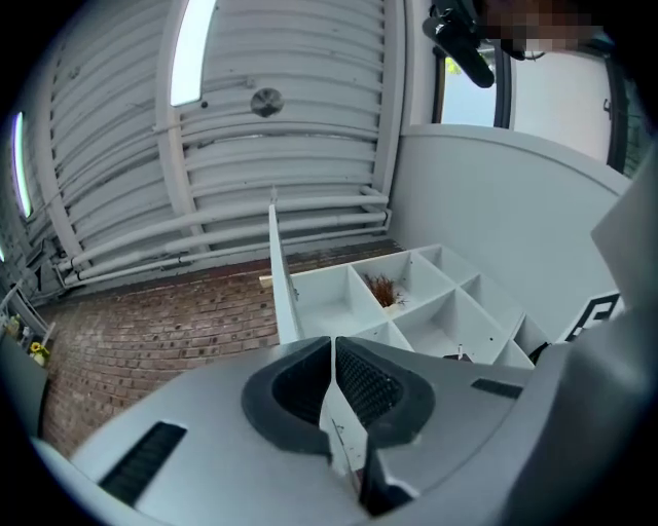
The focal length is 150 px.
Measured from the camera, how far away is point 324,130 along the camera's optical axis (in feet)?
3.79

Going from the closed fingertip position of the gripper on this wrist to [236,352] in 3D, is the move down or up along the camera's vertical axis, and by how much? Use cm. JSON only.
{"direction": "down", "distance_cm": 39.4}

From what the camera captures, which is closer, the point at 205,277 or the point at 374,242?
the point at 205,277

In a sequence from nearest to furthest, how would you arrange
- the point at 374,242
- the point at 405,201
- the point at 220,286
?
the point at 220,286 < the point at 405,201 < the point at 374,242

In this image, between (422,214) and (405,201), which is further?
(405,201)

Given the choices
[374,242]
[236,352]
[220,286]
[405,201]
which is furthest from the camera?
[374,242]

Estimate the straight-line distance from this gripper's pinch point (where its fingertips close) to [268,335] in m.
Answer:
0.76

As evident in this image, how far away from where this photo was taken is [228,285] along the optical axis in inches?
38.84

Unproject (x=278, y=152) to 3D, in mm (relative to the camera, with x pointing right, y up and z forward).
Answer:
(-455, 922, 1142)

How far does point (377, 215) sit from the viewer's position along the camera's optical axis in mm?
1384

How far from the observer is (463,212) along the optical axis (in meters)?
0.87

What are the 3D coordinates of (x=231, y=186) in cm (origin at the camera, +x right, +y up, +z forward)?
(-86.9, 64.4, 115.5)

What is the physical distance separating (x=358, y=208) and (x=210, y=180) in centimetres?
149.4

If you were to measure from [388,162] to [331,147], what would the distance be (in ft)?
1.84

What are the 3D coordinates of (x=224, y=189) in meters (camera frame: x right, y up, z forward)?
(-0.934, 0.619, 1.143)

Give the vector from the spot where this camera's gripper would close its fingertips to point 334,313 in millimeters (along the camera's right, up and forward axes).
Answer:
(10, -222, 657)

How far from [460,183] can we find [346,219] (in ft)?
2.96

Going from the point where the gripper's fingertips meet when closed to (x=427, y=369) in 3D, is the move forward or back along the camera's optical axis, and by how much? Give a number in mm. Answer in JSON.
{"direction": "back", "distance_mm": 57}

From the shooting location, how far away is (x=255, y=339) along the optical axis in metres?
0.69

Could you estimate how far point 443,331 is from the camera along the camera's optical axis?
66.3 cm

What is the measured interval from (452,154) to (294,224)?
128.8 centimetres

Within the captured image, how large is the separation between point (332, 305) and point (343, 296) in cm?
7.8

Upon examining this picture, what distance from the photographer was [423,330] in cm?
68.0

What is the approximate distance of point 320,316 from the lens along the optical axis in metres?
0.75

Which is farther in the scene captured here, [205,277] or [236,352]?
[205,277]

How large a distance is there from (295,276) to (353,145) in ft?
4.72

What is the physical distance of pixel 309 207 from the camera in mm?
1114
